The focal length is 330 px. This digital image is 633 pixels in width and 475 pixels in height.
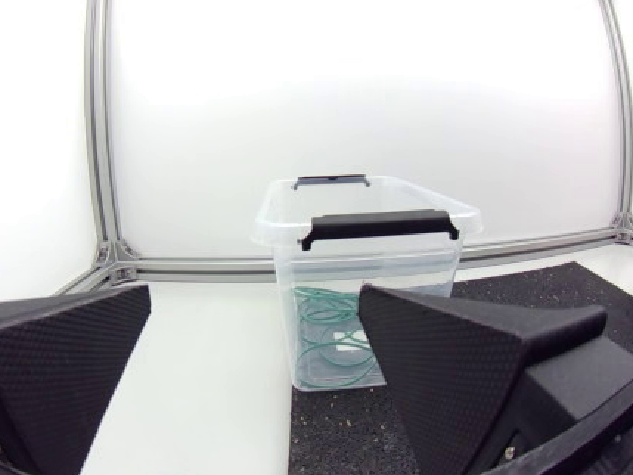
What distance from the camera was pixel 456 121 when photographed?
0.60 m

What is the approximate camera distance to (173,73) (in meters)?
0.54

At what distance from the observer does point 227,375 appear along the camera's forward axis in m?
0.34

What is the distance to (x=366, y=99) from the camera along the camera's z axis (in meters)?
0.58

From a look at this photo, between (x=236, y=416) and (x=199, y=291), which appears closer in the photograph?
(x=236, y=416)

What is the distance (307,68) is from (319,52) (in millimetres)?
39

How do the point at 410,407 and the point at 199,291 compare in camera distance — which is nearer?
the point at 410,407

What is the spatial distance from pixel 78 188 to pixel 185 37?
0.36 m

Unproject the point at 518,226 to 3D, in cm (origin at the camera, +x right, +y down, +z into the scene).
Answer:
(47.1, -1.3, 67.2)

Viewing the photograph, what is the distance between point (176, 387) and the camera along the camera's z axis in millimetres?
312

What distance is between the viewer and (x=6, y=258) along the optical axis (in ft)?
1.03

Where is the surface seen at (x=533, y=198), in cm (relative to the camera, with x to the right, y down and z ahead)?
(51.1, -7.3, 65.8)

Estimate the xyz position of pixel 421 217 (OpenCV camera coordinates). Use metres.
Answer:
(0.077, -0.013, 0.237)

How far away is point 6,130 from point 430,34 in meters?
0.76

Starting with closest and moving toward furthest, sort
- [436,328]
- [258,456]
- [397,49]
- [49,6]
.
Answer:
[436,328] → [258,456] → [49,6] → [397,49]

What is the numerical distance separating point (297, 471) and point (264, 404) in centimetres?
9.5

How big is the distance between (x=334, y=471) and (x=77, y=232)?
0.56 metres

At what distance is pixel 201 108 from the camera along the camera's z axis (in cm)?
56.0

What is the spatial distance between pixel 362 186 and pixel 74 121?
526 mm

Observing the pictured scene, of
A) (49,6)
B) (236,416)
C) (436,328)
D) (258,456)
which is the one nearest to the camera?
(436,328)

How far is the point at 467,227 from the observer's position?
0.25 m

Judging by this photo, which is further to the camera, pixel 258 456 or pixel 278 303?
pixel 278 303

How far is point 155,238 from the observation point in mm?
621
